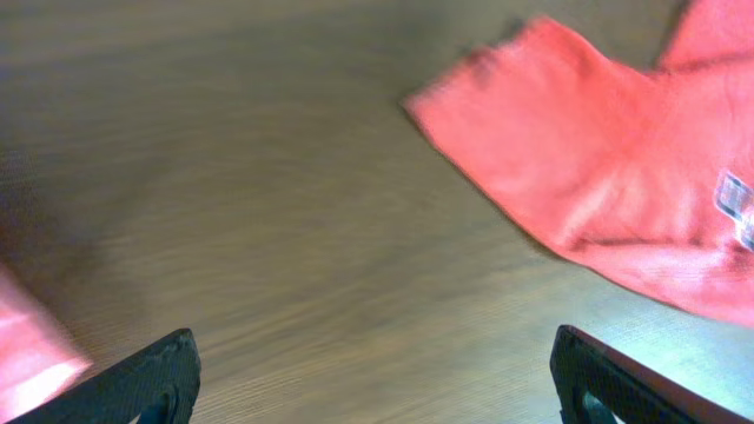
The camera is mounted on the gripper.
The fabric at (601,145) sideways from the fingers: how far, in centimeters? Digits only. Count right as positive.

+20.0

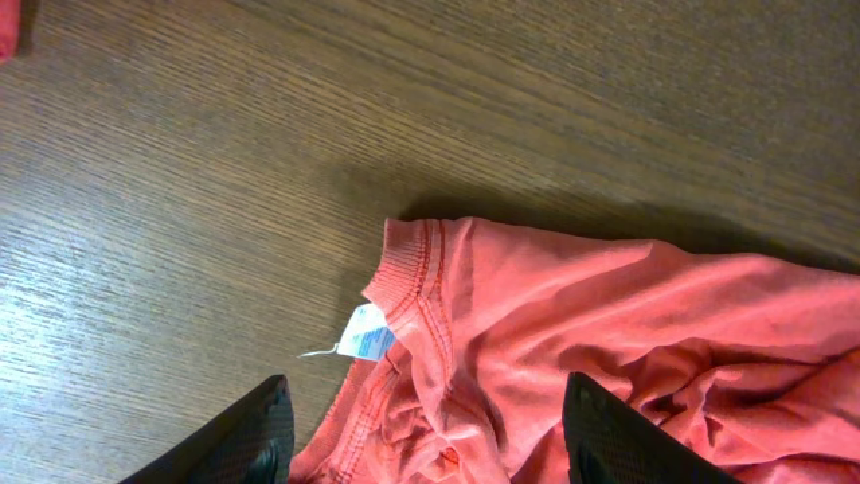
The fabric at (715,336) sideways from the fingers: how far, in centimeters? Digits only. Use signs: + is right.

+13.1

